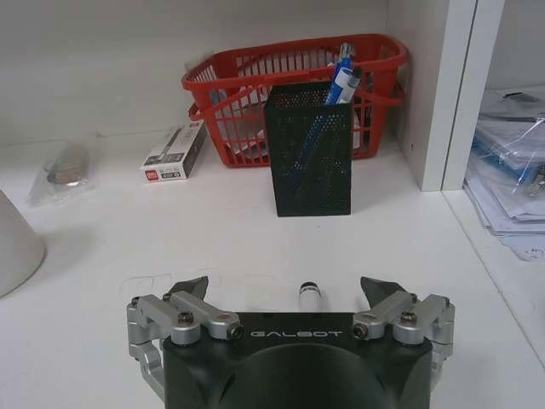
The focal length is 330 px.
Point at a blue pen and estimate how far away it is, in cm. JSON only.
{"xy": [343, 78], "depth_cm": 25.8}
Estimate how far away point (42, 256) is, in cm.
32.5
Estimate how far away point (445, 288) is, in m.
0.237
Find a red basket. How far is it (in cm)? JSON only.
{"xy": [298, 78], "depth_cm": 32.8}
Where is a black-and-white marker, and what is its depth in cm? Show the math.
Location: (309, 296)
Endpoints: (298, 296), (322, 296)
Size in the image = 322 - 298 = 24 px
True size ≈ 1.7 cm
Distance from the camera = focal length * true size / size in the image = 330 * 1.7 / 24 = 23.4 cm
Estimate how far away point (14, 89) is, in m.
0.572
